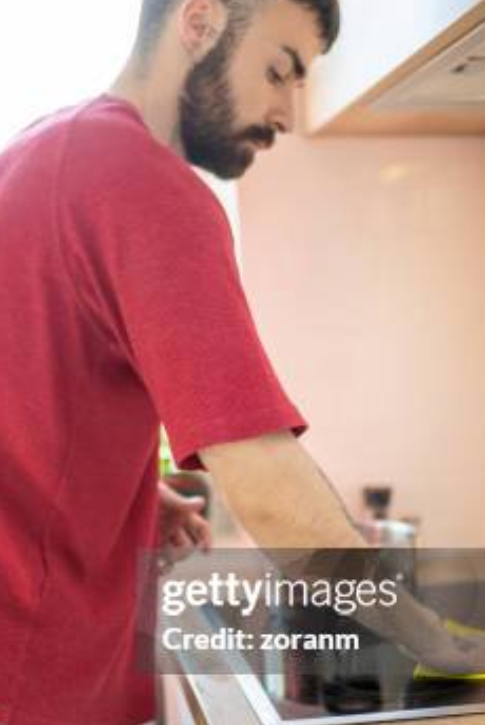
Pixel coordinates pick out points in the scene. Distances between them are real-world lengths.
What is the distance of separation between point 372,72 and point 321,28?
17cm

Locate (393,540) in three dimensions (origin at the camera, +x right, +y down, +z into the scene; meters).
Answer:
(0.21, 0.25, 1.58)

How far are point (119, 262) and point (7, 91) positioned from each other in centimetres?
105

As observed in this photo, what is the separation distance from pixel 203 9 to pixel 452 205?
2.57 feet

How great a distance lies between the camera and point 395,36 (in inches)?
49.9

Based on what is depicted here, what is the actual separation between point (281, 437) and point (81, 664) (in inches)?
13.1

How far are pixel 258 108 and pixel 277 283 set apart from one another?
2.05 ft

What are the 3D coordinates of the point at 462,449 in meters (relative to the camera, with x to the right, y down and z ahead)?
(0.35, 0.14, 1.83)

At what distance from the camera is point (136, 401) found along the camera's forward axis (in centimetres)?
108

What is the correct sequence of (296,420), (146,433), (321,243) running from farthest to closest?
(321,243) > (146,433) > (296,420)

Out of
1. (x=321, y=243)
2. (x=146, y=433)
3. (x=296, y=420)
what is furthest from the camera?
(x=321, y=243)

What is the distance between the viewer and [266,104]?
3.91 feet

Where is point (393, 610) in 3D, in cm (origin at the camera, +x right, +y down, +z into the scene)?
(14, 23, 103)

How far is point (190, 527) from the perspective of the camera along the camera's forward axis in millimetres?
1445

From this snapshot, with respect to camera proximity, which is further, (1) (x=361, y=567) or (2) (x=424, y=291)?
(2) (x=424, y=291)

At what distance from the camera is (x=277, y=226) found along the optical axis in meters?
1.79

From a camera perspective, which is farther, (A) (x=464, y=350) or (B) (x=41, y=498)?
(A) (x=464, y=350)

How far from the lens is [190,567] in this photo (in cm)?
150

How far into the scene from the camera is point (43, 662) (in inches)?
41.8

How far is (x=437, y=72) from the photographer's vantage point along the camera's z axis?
1.29 meters

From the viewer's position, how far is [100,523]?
108 centimetres

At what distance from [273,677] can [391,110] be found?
773mm

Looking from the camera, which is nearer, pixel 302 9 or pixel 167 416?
pixel 167 416
